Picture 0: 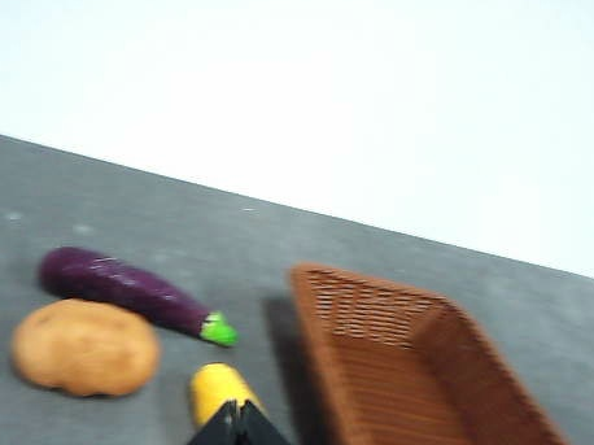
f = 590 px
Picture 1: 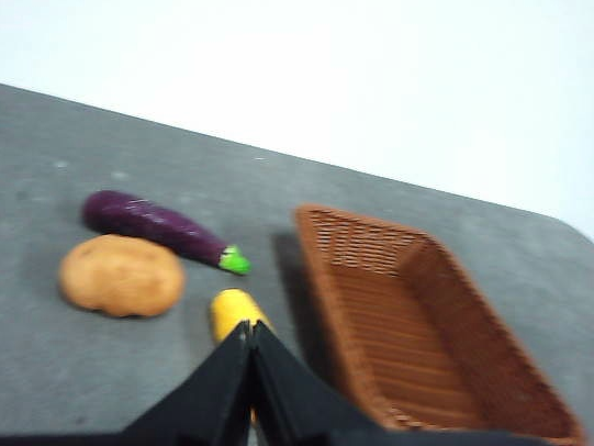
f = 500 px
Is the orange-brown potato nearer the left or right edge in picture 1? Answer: left
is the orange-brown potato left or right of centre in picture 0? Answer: left
